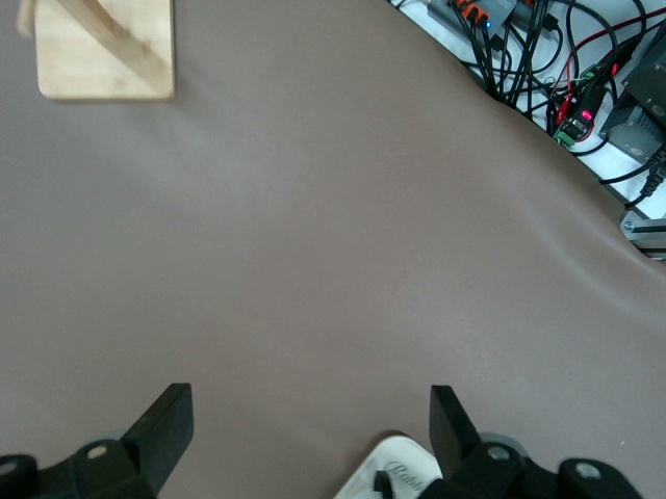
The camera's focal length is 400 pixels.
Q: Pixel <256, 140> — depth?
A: 52.2 cm
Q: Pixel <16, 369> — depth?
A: 49.9 cm
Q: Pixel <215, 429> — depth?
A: 51.9 cm
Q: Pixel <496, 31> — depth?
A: 51.4 cm
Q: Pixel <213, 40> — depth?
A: 51.7 cm
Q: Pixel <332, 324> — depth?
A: 53.0 cm
